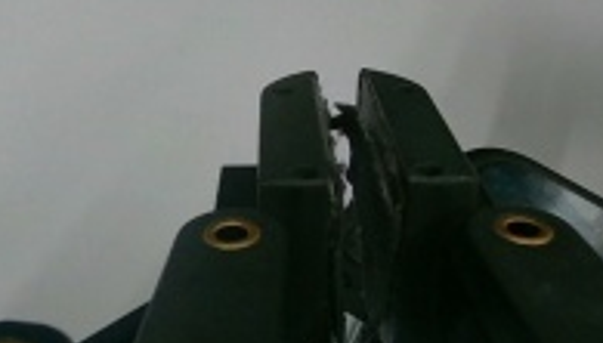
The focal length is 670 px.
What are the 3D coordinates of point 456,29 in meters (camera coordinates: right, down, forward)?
(0.073, -0.067, 0.315)

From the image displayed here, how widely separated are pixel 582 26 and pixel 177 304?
332 mm

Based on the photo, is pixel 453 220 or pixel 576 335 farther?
pixel 453 220

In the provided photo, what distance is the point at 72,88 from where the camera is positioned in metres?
0.234

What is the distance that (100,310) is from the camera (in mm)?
192

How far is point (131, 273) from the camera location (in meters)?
0.201

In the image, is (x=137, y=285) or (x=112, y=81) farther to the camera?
(x=112, y=81)

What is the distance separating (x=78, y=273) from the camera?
196 mm

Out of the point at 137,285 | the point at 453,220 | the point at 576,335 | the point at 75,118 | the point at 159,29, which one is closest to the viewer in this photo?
the point at 576,335

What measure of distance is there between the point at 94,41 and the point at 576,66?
0.223 meters

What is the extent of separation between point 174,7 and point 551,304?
0.235 m

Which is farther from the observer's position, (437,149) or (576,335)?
(437,149)

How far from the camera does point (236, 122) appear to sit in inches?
9.68

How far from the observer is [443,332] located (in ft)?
0.285

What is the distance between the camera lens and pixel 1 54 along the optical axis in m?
0.234

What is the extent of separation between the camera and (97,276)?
0.646 ft

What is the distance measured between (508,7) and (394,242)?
0.929ft

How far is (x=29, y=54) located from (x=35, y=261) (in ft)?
0.272

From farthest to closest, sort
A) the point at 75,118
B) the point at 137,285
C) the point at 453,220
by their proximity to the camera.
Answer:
1. the point at 75,118
2. the point at 137,285
3. the point at 453,220

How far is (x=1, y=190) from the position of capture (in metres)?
0.204

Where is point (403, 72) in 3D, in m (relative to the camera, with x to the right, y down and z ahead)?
(0.044, -0.043, 0.287)

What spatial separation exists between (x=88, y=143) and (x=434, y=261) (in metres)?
0.165

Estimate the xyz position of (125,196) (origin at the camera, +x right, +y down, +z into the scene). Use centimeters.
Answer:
(-5.6, 0.8, 21.5)
